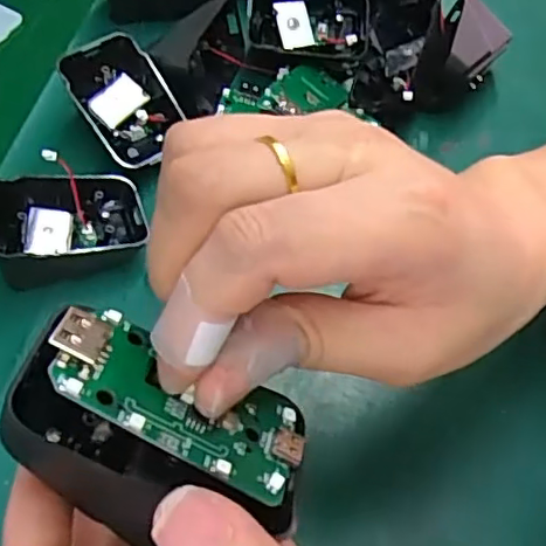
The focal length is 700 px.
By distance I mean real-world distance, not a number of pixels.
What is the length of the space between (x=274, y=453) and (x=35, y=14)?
365mm

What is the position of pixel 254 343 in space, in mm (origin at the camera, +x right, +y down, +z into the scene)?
(-4, 16, 163)

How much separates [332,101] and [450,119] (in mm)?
74

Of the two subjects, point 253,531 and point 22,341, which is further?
point 22,341

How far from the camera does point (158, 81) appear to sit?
0.359 m

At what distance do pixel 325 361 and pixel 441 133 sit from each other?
25.7 centimetres

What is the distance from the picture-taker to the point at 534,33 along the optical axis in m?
0.445

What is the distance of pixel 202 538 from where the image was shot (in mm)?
140

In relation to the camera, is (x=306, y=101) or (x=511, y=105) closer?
(x=306, y=101)

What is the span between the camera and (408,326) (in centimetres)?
17.2

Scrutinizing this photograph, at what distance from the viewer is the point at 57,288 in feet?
1.053

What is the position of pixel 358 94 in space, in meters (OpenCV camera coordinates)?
(0.049, -0.103, 0.395)

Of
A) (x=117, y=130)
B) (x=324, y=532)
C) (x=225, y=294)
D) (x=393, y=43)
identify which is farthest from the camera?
(x=393, y=43)

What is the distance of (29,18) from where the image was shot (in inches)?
16.92

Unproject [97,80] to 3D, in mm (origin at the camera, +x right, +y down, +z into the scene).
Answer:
(-91, -100, 361)

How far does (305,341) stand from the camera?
17.0 centimetres

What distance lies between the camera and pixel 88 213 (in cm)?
33.2

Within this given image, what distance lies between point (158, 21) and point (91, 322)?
0.303 metres

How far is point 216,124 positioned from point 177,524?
0.291 feet

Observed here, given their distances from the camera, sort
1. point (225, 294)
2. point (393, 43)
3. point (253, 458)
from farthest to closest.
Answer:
1. point (393, 43)
2. point (253, 458)
3. point (225, 294)

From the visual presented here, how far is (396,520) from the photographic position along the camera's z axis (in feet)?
0.969

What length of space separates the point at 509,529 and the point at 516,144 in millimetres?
224
